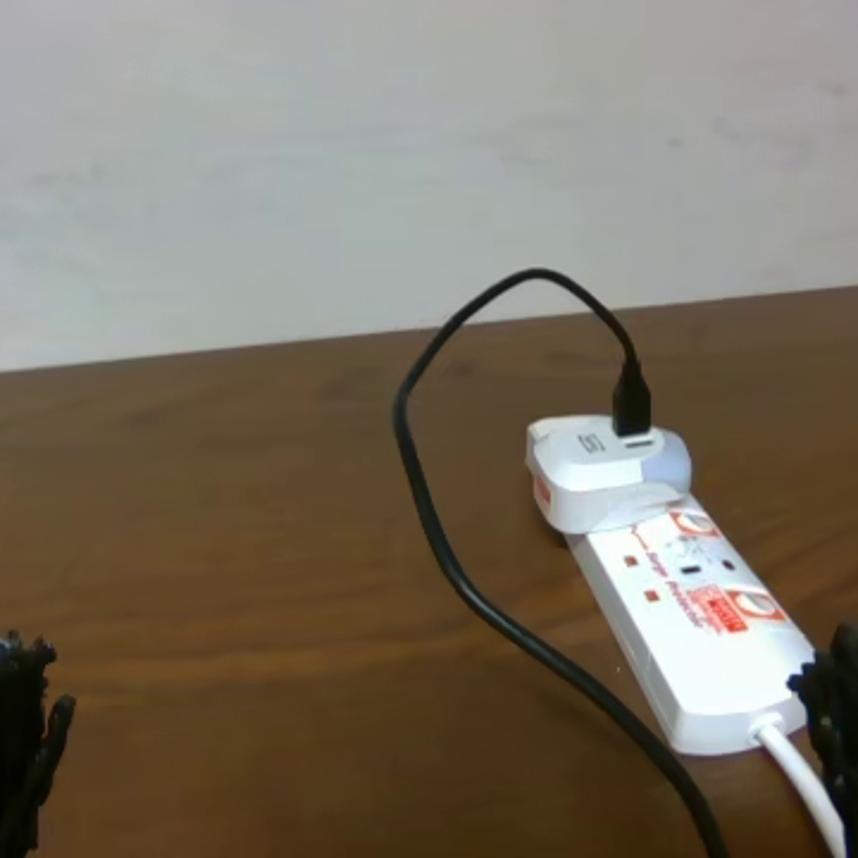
Along the tool's pointing axis, how far past the tip is the white power-strip socket at [689, 625] in cm? No need to be exact. Tell me briefly.
Around 17 cm to go.
Lateral offset, tool tip to the white power-strip socket at [689, 625] in cm? No need to be exact. Tell me briefly.
About 11 cm to the right, I think.
